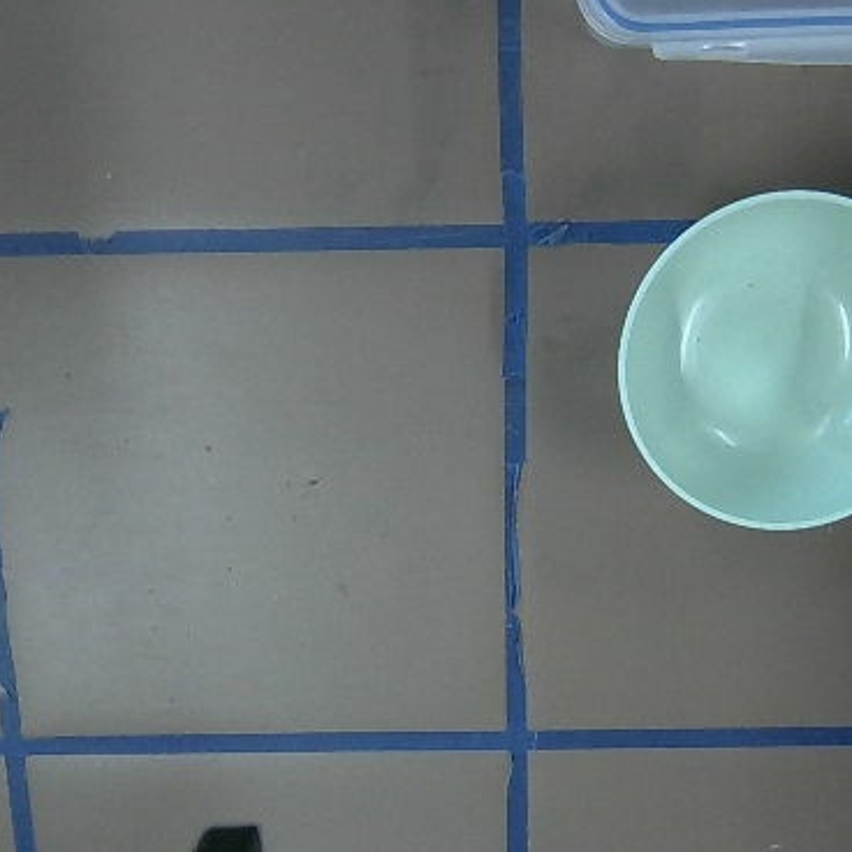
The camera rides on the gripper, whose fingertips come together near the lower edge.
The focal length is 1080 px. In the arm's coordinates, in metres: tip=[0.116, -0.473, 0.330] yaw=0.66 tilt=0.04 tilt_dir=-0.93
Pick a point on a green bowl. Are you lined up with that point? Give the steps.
Green bowl: pixel (790, 334)
Where the gripper would land: (537, 478)
Error right in the image ≈ 0.112 m
Error up in the image ≈ 0.063 m
Image right, in the arm's axes = (cos(yaw), sin(yaw)) = (cos(0.66), sin(0.66)) = (0.790, 0.613)
Image up, in the arm's axes = (-sin(yaw), cos(yaw)) = (-0.613, 0.790)
Move = error right × image right + error up × image up = 0.112 × (0.790, 0.613) + 0.063 × (-0.613, 0.790) = (0.050, 0.118) m
Target = tip + move = (0.116, -0.473) + (0.050, 0.118) = (0.166, -0.355) m
Length of the move = √(0.050² + 0.118²) = 0.128 m
Lined up (within 0.02 m)? 0.128 ≥ 0.02, so no
